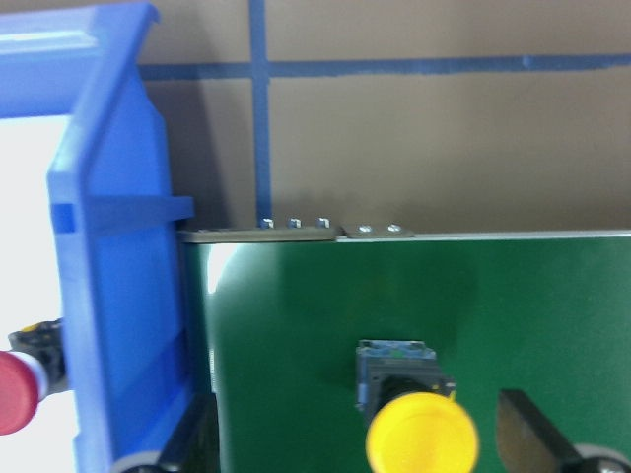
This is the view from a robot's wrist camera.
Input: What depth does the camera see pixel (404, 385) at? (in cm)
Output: 20.1 cm
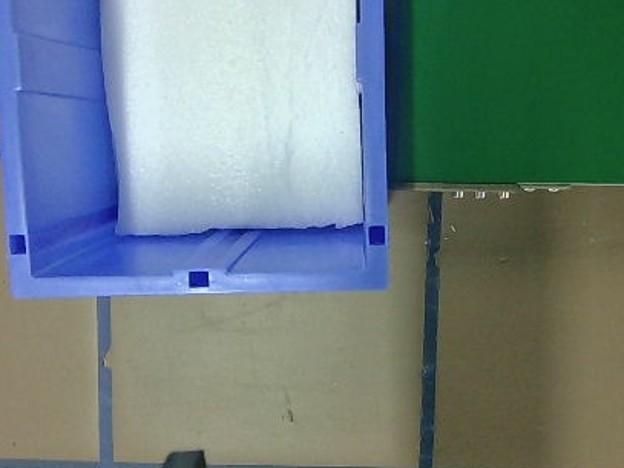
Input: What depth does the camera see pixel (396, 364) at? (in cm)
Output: 52.8 cm
